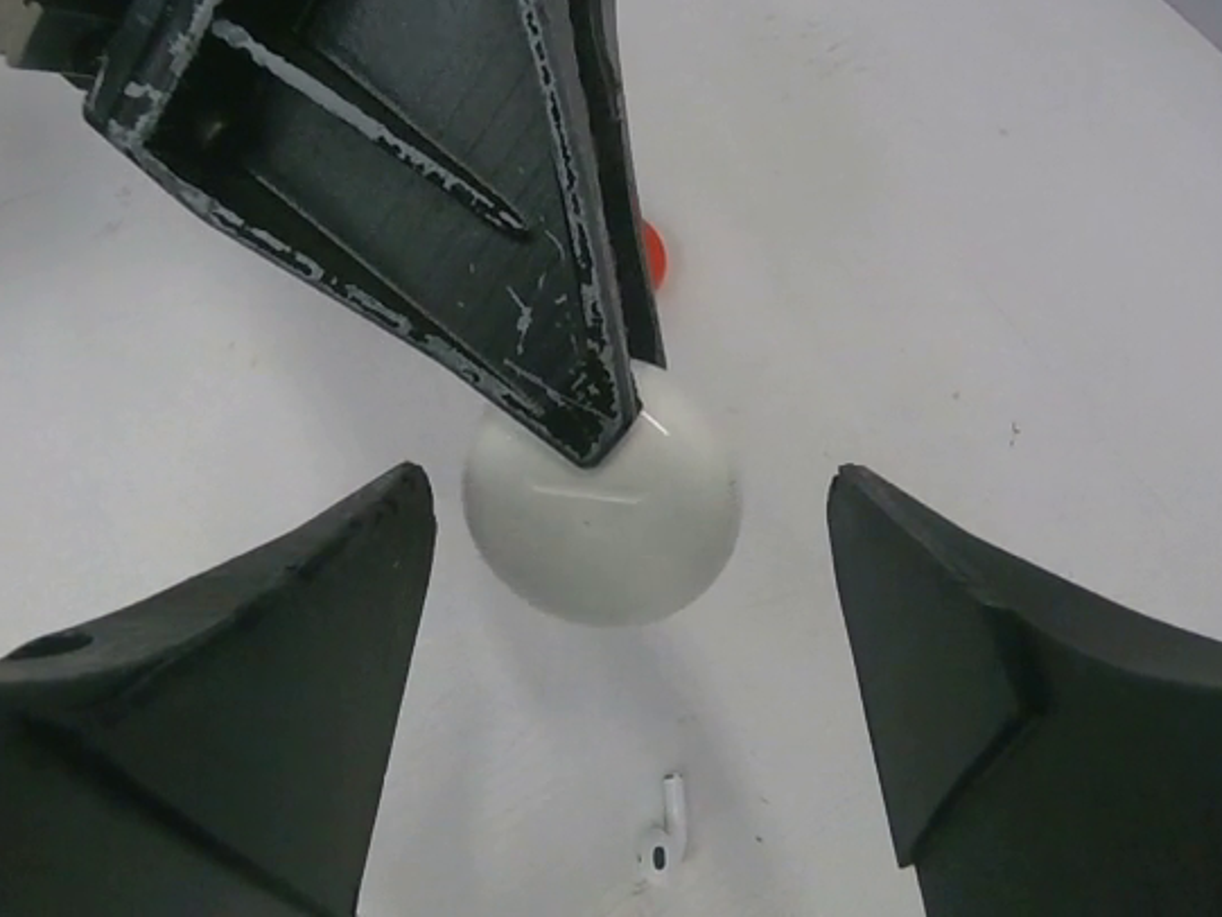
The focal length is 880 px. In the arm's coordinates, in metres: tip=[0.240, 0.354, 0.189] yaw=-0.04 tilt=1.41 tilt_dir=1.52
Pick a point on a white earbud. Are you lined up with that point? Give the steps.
White earbud: pixel (665, 843)
Spot straight below the gripper: (632, 485)
Error right in the picture ≈ 0.030 m
Error up in the picture ≈ -0.048 m
Picture right, in the arm's axes = (cos(yaw), sin(yaw)) = (cos(-0.04), sin(-0.04)) = (0.999, -0.040)
Picture up, in the arm's axes = (-sin(yaw), cos(yaw)) = (0.040, 0.999)
Move = error right × picture right + error up × picture up = 0.030 × (0.999, -0.040) + (-0.048) × (0.040, 0.999) = (0.028, -0.049) m
Goal = tip + move = (0.240, 0.354) + (0.028, -0.049) = (0.268, 0.305) m
Length of the move = √(0.028² + (-0.049)²) = 0.056 m
Lined up (within 0.02 m)? 0.056 ≥ 0.02, so no
